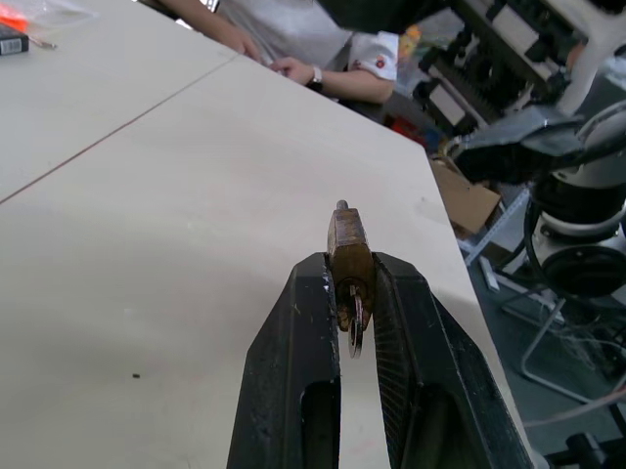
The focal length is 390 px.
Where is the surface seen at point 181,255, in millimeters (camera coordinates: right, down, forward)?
(-85, 12, 249)

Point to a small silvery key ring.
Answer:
[354, 332]

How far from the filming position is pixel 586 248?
0.30 m

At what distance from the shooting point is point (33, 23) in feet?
1.30

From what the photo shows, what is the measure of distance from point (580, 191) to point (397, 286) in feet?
0.84

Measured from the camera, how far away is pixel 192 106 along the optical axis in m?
0.42

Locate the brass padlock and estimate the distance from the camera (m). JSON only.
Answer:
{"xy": [348, 244], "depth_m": 0.092}

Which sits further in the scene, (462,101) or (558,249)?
(558,249)

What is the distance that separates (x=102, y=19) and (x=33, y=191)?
37.8 centimetres

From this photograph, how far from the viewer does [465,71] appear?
0.519 ft

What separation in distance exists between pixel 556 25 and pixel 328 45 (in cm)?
89.6

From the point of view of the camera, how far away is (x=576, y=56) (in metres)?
0.14

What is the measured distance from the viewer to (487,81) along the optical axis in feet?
0.50

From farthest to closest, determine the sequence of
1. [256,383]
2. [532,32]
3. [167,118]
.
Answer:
[167,118] > [532,32] > [256,383]

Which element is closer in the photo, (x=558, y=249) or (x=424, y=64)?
(x=424, y=64)

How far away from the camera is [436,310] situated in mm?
71

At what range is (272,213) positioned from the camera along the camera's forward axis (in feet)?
1.08

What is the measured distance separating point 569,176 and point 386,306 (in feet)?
0.81

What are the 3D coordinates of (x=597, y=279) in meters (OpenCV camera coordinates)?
(0.229, 0.035, 0.305)
